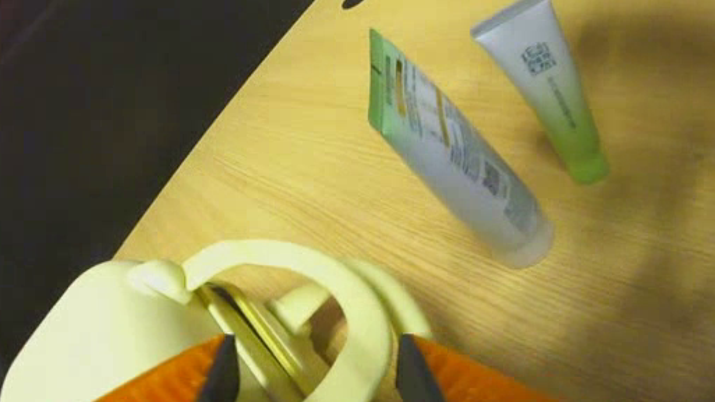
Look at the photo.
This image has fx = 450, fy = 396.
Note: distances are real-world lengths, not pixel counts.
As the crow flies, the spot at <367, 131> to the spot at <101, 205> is 43.9 centimeters.
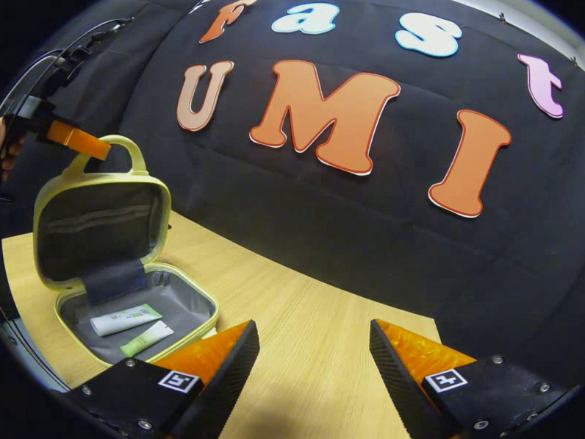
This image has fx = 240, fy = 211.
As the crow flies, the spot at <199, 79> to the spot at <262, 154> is 46.3 centimeters.
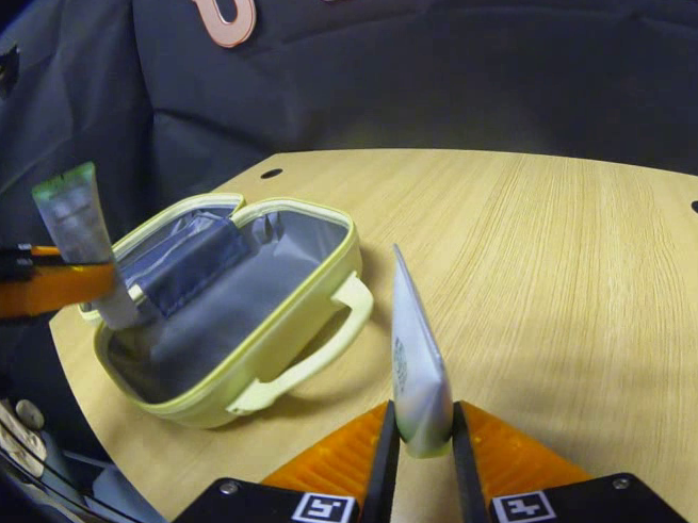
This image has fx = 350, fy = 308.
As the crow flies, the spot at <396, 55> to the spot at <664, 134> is 46.3 centimeters.
